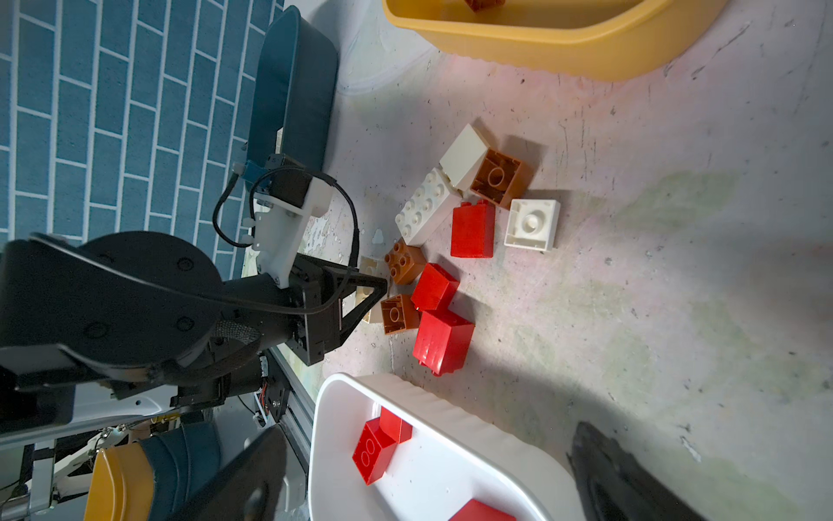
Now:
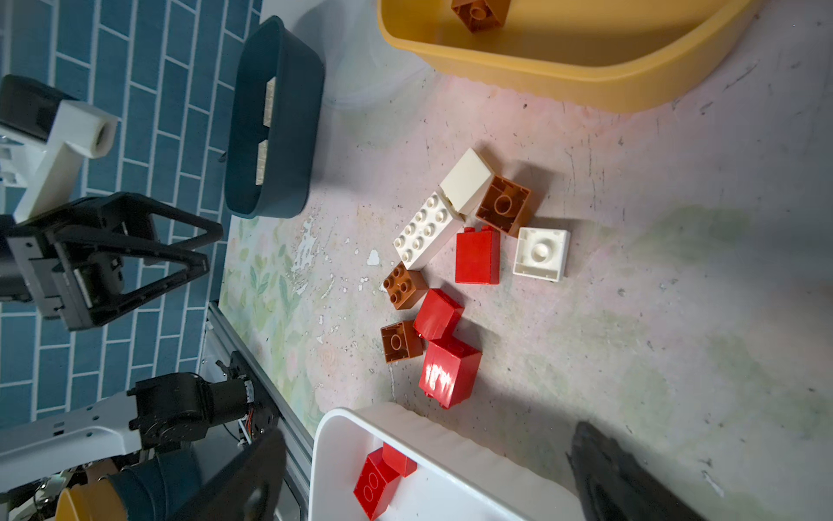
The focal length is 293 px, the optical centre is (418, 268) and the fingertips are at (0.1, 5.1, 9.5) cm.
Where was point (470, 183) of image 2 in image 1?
[467, 158]
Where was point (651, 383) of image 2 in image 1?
[634, 350]
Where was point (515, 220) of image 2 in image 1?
[507, 191]
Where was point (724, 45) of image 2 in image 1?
[714, 6]
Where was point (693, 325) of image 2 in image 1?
[676, 291]
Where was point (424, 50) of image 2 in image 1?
[421, 26]
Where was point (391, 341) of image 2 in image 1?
[390, 314]
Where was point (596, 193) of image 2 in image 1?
[587, 164]
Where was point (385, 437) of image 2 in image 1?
[383, 402]
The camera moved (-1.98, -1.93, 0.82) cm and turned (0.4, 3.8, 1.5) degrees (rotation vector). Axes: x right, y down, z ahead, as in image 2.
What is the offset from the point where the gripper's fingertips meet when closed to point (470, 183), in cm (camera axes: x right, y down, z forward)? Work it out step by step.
Same point in image 1: (467, 158)
Lens distortion: small
Corrected for the turn = (467, 158) rotated by (-0.4, -3.8, -1.5) degrees = (444, 160)
Shift in x = 444 − 470 = -26 px
Pixels from centre = 444 − 418 = 26 px
Depth = (focal length × move right − pixels from centre × move ahead) / shift = (293 × (-1.98) − 26 × 0.82) / (-26) = (-580.14 − 21.32) / (-26) = -601.46 / (-26) = 23.1 cm
Right of the camera ≈ 4.1 cm
Down from the camera ≈ -6.3 cm
From the fingertips = (right, down, depth) − fingertips = (4.1, -6.3, 23.1) − (0.1, 5.1, 9.5) = (4.0, -11.4, 13.6) cm
Between the fingers? no
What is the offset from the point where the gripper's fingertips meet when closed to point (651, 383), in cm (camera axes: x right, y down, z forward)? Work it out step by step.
Same point in image 1: (634, 350)
Lens distortion: small
Corrected for the turn = (634, 350) rotated by (-0.4, -3.8, -1.5) degrees = (608, 343)
Shift in x = 608 − 651 = -43 px
Pixels from centre = 608 − 418 = 190 px
Depth = (focal length × move right − pixels from centre × move ahead) / shift = (293 × (-1.98) − 190 × 0.82) / (-43) = (-580.14 − 155.8) / (-43) = -735.94 / (-43) = 17.1 cm
Right of the camera ≈ 13.6 cm
Down from the camera ≈ 6.3 cm
From the fingertips = (right, down, depth) − fingertips = (13.6, 6.3, 17.1) − (0.1, 5.1, 9.5) = (13.5, 1.2, 7.6) cm
Between the fingers? no
